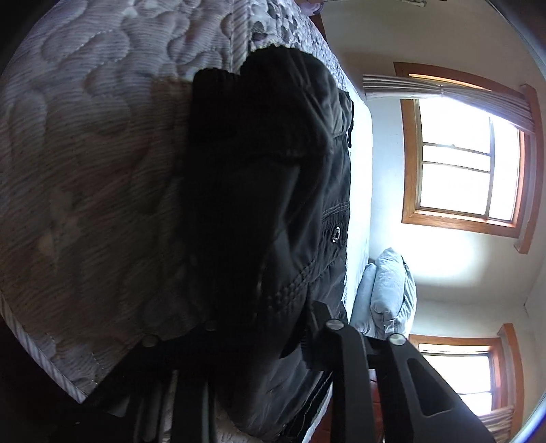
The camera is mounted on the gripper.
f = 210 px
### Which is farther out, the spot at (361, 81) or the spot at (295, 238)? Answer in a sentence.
The more distant is the spot at (361, 81).

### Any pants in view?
yes

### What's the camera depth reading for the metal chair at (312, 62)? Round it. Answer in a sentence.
No metal chair in view, so I can't say.

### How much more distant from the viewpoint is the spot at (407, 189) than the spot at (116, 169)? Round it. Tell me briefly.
Close to 1.75 m.

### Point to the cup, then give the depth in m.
I can't see the cup here.

